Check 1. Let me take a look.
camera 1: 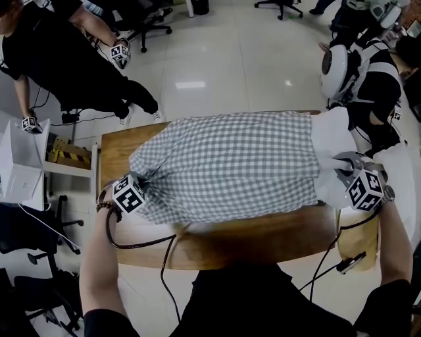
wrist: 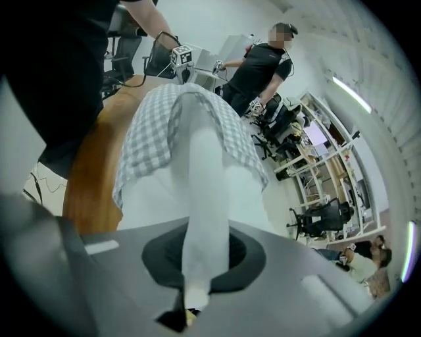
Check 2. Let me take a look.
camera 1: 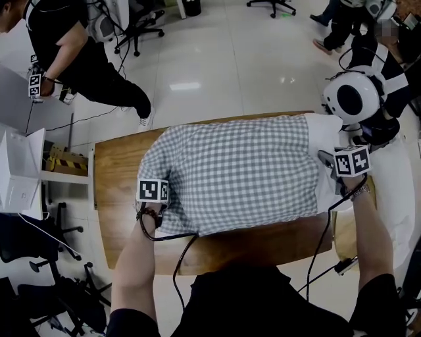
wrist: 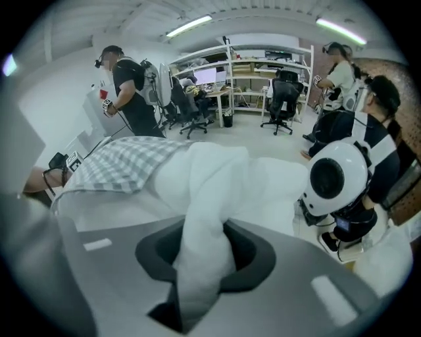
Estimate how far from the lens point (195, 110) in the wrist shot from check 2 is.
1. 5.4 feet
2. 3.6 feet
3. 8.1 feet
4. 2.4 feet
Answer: 1.
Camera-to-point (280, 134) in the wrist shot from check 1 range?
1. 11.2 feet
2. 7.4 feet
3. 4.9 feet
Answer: 3.
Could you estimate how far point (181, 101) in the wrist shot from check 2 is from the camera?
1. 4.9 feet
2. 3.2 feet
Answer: 1.
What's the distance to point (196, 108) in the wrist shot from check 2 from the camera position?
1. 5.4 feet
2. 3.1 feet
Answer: 1.
